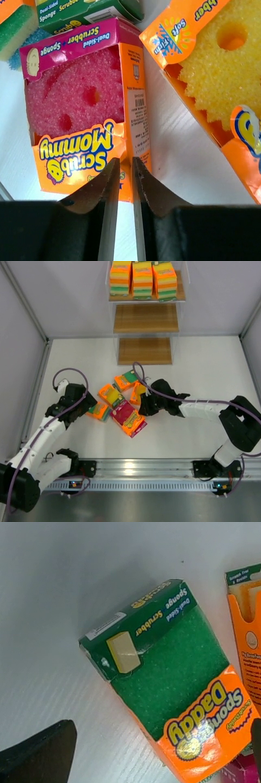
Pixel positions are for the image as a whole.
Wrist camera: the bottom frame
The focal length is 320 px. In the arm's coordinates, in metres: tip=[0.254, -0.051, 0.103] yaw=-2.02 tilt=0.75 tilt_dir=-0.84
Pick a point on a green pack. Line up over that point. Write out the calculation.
Green pack: at (172, 671)
Spot straight below the gripper: (138, 706)
Offset right in the picture ≈ 0.021 m
Offset up in the picture ≈ 0.020 m
Picture right, in the arm's axes = (cos(yaw), sin(yaw)) = (cos(-2.02), sin(-2.02)) = (-0.434, -0.901)
Picture up, in the arm's axes = (-sin(yaw), cos(yaw)) = (0.901, -0.434)
Move = offset right * picture right + offset up * picture up = 0.021 * (-0.434, -0.901) + 0.020 * (0.901, -0.434) = (0.009, -0.028) m
Target = tip + move = (0.254, -0.051) + (0.009, -0.028) = (0.263, -0.079) m
Distance to move = sqrt(0.009^2 + (-0.028)^2) = 0.029 m
Lined up already (within 0.02 m)? 0.029 >= 0.02, so no
